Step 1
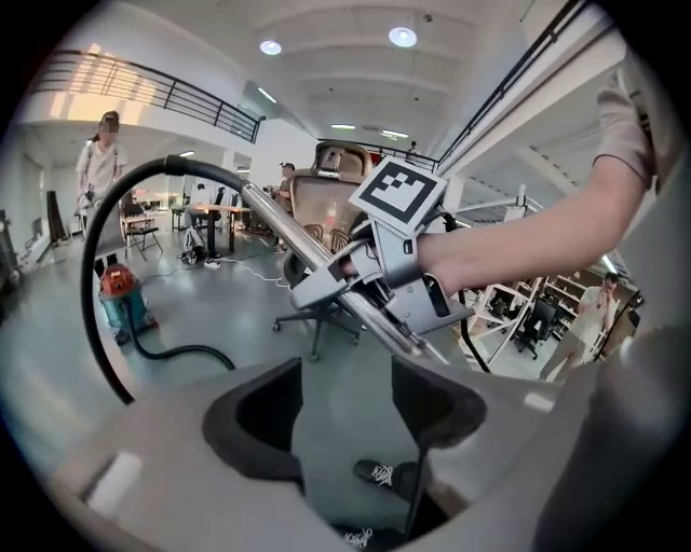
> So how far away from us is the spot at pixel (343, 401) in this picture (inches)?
30.5
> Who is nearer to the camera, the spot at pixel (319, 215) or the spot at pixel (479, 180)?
spot at pixel (319, 215)
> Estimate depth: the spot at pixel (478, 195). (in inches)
135.8
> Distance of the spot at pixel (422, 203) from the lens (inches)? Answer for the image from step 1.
4.6
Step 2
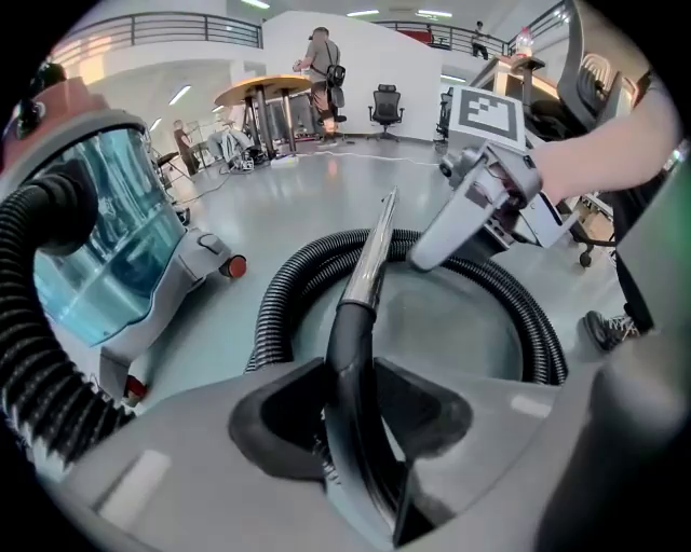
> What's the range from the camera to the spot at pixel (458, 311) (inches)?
8.9
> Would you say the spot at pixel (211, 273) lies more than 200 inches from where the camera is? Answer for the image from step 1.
Nope
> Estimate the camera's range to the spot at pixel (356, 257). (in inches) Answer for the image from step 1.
5.7
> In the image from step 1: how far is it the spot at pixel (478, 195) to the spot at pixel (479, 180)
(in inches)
52.1
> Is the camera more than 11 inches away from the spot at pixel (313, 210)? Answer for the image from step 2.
Yep
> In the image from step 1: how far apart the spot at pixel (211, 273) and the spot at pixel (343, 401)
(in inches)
78.0
